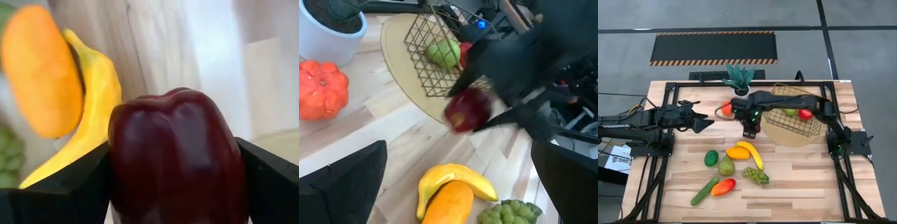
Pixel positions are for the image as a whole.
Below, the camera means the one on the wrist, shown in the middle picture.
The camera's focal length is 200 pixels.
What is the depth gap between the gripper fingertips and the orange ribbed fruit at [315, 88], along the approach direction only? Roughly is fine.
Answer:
Around 0.14 m to go.
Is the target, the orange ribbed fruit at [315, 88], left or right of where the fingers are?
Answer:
Should be left.
